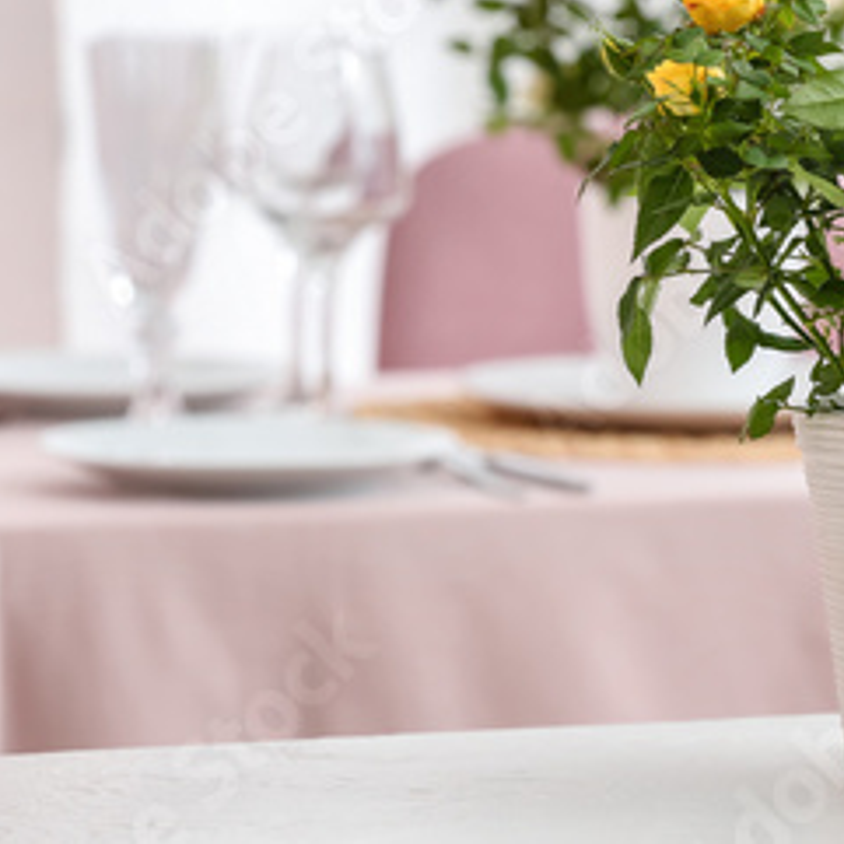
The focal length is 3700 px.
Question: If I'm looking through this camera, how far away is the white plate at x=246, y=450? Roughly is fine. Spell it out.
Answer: two hundred two centimetres

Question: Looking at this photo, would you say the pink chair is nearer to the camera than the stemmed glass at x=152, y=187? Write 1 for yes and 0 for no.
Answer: 0

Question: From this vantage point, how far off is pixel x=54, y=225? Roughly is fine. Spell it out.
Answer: three hundred thirty-six centimetres

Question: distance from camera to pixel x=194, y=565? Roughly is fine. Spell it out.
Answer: one hundred eighty-nine centimetres

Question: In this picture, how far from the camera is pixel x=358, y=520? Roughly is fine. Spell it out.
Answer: one hundred ninety-one centimetres

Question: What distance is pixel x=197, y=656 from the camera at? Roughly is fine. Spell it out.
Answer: one hundred ninety centimetres

